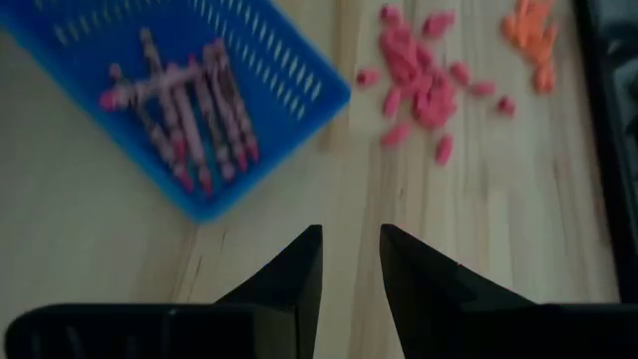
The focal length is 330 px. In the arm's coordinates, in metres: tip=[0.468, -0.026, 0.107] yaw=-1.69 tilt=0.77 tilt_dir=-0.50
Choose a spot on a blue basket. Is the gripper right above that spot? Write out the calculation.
Blue basket: at (78, 34)
Where the gripper would land: (279, 265)
Error right in the image ≈ -0.132 m
Error up in the image ≈ 0.126 m
Image right, in the arm's axes = (cos(yaw), sin(yaw)) = (cos(-1.69), sin(-1.69)) = (-0.119, -0.993)
Image up, in the arm's axes = (-sin(yaw), cos(yaw)) = (0.993, -0.119)
Move = error right × image right + error up × image up = -0.132 × (-0.119, -0.993) + 0.126 × (0.993, -0.119) = (0.141, 0.116) m
Goal = tip + move = (0.468, -0.026) + (0.141, 0.116) = (0.609, 0.090) m
Length of the move = √(0.141² + 0.116²) = 0.183 m
Lined up (within 0.02 m)? 0.183 ≥ 0.02, so no
